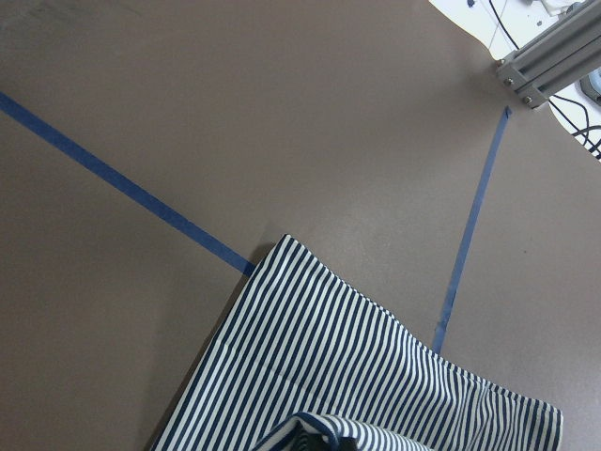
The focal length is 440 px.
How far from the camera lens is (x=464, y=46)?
1.684ft

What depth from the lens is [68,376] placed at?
24.5 centimetres

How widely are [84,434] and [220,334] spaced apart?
0.093 m

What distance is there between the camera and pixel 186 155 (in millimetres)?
318

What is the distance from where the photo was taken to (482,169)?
46.1cm

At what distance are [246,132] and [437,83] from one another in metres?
0.242

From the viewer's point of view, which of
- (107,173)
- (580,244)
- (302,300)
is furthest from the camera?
(580,244)

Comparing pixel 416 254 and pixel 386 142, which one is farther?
pixel 386 142

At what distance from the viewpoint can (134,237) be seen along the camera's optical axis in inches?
11.21

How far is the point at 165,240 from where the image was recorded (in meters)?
0.293

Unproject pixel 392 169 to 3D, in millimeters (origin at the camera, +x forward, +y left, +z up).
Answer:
(403, -85, 54)

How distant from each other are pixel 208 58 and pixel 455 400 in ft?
1.111

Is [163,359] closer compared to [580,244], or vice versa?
[163,359]

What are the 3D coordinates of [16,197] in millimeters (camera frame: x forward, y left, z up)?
(262, 171, 18)

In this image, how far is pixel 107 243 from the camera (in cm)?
27.6

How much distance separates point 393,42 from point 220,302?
33.3cm

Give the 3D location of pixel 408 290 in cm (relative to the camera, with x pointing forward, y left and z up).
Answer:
(36.7, -9.1, -5.3)

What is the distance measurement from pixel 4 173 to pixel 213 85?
15.9cm

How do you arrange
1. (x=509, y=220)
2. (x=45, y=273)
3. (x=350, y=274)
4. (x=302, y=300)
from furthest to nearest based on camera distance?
(x=509, y=220) → (x=350, y=274) → (x=302, y=300) → (x=45, y=273)

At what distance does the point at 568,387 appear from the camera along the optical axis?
1.367ft

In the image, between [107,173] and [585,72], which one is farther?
[585,72]

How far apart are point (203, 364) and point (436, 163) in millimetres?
290

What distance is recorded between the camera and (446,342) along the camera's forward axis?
36.8 cm
